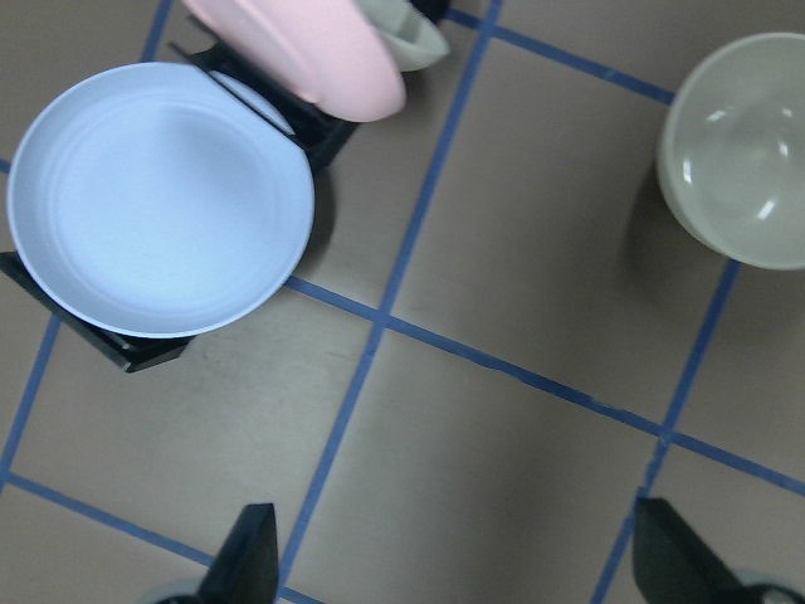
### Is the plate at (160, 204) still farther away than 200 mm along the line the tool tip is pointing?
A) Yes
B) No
A

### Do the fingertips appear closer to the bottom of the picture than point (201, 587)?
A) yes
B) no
B

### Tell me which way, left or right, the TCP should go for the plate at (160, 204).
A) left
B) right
A

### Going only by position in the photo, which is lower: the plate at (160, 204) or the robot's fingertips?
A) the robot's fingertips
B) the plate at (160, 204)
A

